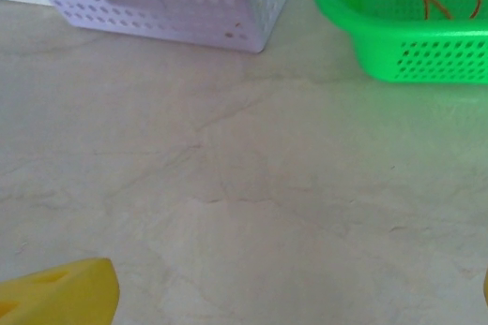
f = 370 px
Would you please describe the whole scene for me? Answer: The camera looks down at a pale surface that is mostly clear. A light purple container and a bright green one, both with small holes in their sides, are partly visible along the top edge. Yellow gripper parts show at the lower left and at the right edge.
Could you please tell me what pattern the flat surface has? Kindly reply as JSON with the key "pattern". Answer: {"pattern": "marbled, with faint veins"}
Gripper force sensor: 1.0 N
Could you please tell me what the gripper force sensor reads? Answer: It reads 1.0 N.
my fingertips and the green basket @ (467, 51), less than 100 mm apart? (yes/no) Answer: No.
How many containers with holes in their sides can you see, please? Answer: There are two containers with holes in their sides.
